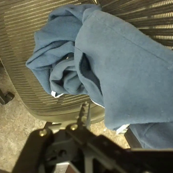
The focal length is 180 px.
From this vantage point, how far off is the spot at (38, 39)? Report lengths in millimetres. Around 555 mm
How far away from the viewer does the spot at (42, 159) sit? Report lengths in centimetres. Around 9.1 cm
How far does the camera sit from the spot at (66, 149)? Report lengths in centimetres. Around 11.6 cm
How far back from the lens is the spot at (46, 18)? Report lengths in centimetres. Around 60.0 cm
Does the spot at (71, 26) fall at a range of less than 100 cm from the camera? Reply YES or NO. YES
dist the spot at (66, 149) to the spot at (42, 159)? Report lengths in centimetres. Around 2.7 cm
